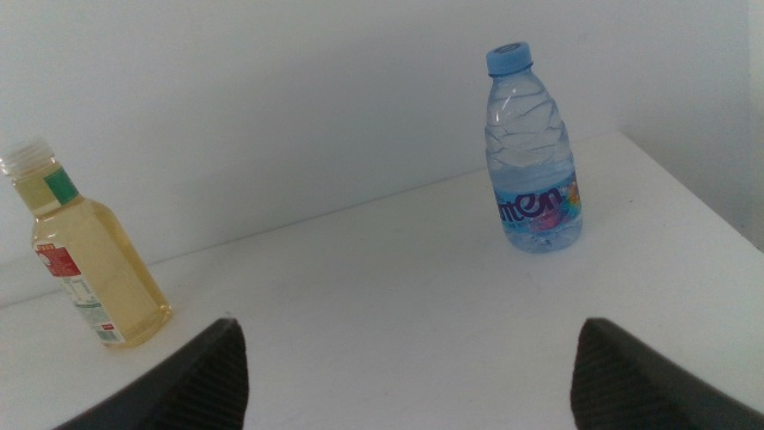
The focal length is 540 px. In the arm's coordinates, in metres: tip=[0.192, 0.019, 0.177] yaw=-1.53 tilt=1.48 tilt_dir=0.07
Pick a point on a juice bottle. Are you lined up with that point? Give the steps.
Juice bottle: pixel (90, 257)
Going straight down, the gripper lands: below the image
Offset right in the image ≈ -0.298 m
Offset up in the image ≈ 0.320 m
Image right, in the arm's axes = (cos(yaw), sin(yaw)) = (cos(-1.53), sin(-1.53)) = (0.041, -0.999)
Image up, in the arm's axes = (-sin(yaw), cos(yaw)) = (0.999, 0.041)
Move = offset right × image right + offset up × image up = -0.298 × (0.041, -0.999) + 0.320 × (0.999, 0.041) = (0.307, 0.311) m
Target = tip + move = (0.192, 0.019) + (0.307, 0.311) = (0.499, 0.330) m
Length of the move = √(0.307² + 0.311²) = 0.437 m
Lined up (within 0.02 m)? 0.437 ≥ 0.02, so no
